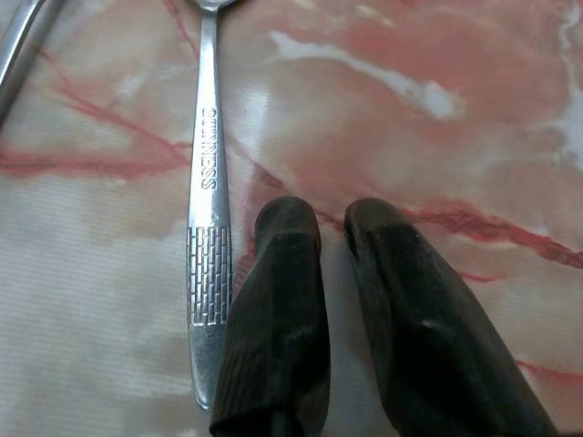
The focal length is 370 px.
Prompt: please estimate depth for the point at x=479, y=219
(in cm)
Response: 11.8 cm.

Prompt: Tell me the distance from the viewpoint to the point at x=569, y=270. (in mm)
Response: I'd estimate 115 mm.

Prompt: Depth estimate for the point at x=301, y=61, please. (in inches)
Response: Roughly 5.0 in from the viewpoint.

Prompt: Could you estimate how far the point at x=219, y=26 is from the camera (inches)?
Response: Estimated at 5.1 in.

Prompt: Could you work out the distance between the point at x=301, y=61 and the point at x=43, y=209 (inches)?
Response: About 3.7 in, straight-line.

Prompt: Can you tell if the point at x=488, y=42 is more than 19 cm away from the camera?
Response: No.

